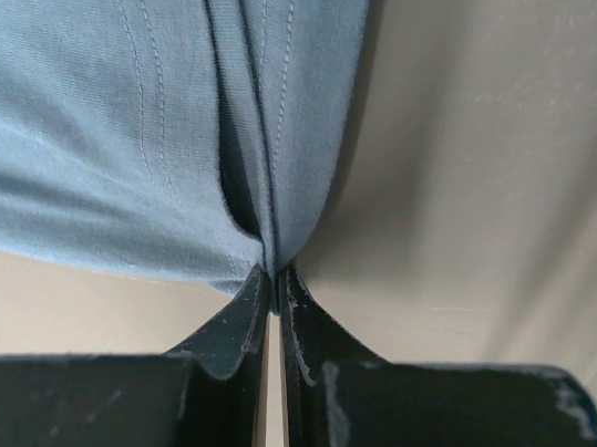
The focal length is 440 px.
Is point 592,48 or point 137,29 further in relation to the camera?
point 137,29

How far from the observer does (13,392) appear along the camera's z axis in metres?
0.032

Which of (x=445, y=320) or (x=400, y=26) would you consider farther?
(x=445, y=320)

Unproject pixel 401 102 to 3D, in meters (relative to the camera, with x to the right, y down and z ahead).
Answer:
(0.024, -0.029, 0.102)

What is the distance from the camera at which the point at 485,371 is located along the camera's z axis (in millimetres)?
34

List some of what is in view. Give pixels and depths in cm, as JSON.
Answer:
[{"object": "cloth", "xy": [153, 111], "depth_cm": 11.9}]

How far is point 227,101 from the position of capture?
0.367 ft

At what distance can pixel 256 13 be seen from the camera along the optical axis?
9.6 cm

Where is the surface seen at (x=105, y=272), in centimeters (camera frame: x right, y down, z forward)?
(-8.2, 2.1, 18.3)

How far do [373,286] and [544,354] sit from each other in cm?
6.3

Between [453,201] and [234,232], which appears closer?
[453,201]

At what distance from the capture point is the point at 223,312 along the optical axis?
0.325 feet

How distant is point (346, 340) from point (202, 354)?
2.8 centimetres

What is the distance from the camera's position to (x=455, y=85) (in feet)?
0.318

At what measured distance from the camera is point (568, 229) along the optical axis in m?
0.115

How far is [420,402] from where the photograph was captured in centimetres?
3.2

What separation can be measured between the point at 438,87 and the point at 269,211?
0.184ft

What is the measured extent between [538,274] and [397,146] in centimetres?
5.9
